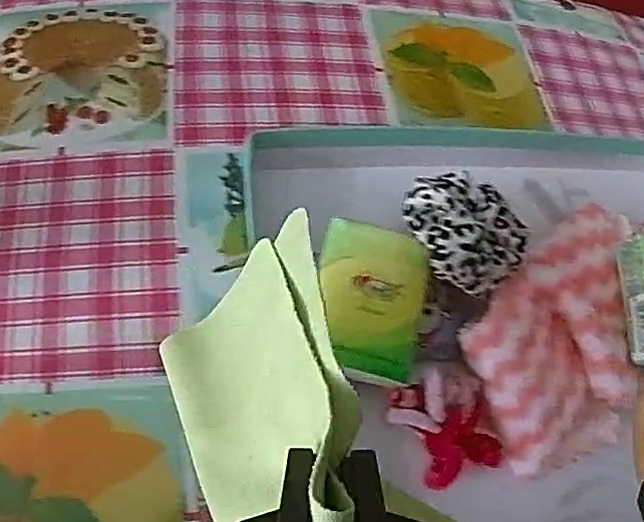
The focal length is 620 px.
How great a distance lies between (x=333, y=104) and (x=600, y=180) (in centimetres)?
17.9

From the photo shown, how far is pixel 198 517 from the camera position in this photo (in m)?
0.237

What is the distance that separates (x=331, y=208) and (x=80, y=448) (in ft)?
0.557

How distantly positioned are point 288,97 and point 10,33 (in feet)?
0.602

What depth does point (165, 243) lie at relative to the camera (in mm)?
294

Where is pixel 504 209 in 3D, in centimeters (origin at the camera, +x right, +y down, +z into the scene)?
(7.9, -2.3, 25.8)

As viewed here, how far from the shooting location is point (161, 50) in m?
0.352

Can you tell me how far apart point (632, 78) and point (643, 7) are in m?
0.218

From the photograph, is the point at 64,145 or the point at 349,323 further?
the point at 64,145

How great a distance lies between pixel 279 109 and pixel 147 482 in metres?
0.214

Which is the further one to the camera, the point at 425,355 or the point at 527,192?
the point at 527,192

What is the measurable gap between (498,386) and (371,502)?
173 mm

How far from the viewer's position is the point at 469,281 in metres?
0.241

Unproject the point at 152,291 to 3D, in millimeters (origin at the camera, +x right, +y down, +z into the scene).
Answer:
(-79, 14, 281)

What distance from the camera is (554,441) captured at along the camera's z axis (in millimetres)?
259

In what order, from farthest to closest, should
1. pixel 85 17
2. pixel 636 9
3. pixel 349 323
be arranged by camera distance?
pixel 636 9
pixel 85 17
pixel 349 323

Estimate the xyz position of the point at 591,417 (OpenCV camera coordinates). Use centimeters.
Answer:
(13.2, 7.5, 27.3)

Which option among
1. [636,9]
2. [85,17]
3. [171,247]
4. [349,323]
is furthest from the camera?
[636,9]

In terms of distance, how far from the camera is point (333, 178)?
12.87 inches

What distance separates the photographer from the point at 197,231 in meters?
0.300

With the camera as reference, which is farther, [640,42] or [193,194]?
[640,42]

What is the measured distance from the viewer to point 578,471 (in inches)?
10.82

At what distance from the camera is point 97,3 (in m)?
0.359
